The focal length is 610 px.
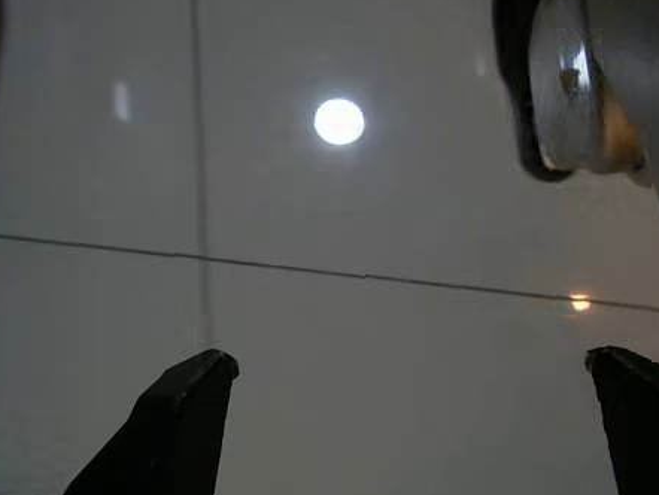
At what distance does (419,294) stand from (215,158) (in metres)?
0.24

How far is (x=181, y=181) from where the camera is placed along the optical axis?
62.2 centimetres

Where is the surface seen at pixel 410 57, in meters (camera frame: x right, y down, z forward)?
(0.073, -0.169, 0.554)

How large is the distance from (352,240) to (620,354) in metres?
0.53

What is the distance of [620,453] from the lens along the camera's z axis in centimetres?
9.5

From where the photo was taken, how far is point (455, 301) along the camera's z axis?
0.63 meters

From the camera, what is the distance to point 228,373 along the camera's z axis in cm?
10.8

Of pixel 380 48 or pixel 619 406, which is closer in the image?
pixel 619 406

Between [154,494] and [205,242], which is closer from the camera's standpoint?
[154,494]

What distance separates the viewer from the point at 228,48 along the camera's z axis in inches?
22.57

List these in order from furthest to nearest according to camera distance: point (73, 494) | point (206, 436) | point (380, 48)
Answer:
1. point (380, 48)
2. point (206, 436)
3. point (73, 494)

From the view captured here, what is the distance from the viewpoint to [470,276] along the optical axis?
0.62 meters

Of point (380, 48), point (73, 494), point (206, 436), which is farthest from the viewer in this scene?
point (380, 48)

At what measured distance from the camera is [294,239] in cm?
63.0

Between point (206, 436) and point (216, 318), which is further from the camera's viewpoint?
point (216, 318)

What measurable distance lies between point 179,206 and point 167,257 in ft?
0.20

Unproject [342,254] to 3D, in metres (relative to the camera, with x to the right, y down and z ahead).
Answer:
(0.014, 0.008, 0.629)

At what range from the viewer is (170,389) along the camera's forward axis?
0.285 feet

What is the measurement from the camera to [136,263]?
0.66m

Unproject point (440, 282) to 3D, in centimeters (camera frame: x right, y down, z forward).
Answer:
(11.5, 3.6, 62.4)

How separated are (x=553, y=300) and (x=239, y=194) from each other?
13.20 inches
